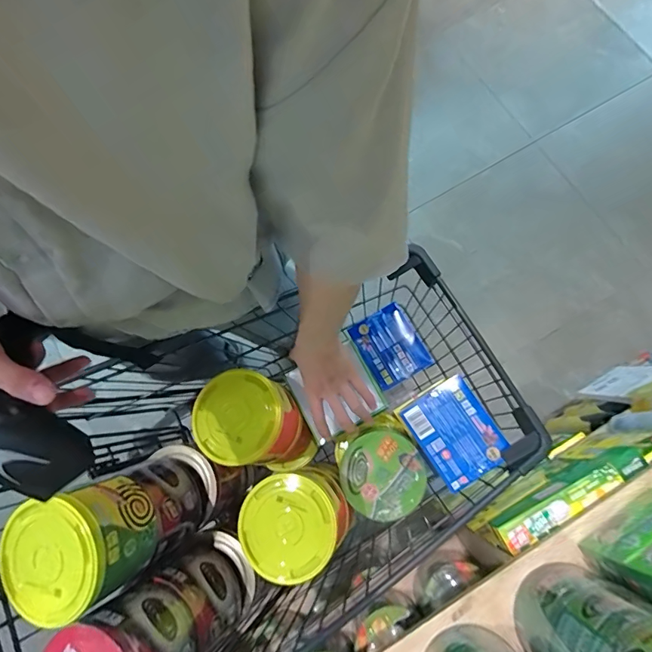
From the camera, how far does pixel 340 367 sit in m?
0.626

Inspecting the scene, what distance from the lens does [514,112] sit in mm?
1812

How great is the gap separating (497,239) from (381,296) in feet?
3.309

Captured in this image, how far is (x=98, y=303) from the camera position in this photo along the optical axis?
14.27 inches

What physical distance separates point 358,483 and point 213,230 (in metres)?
0.515

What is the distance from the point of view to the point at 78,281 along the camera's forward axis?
0.335 m

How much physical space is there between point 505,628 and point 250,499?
378mm

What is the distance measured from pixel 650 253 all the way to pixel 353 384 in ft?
4.975

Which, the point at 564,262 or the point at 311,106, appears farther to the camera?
the point at 564,262

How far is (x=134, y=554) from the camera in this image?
52.6 centimetres

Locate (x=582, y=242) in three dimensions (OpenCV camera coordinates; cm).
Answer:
(96.0, -31.2, 161.3)

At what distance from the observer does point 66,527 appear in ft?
1.580

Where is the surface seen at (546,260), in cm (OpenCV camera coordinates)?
(81.3, -24.0, 159.0)

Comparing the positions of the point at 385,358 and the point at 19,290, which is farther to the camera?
the point at 385,358

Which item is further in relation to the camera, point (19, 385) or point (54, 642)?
point (54, 642)

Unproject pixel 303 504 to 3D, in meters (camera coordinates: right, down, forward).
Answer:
(-0.031, 0.250, 0.605)

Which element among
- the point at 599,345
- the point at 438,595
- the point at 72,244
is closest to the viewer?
the point at 72,244

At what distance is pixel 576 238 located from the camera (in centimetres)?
162.2

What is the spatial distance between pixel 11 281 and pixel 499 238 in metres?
1.616

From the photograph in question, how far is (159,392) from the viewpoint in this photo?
30.98 inches

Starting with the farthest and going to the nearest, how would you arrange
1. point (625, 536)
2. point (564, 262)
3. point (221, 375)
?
point (564, 262) → point (221, 375) → point (625, 536)

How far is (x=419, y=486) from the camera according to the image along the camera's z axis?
679mm

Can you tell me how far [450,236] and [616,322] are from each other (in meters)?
0.633
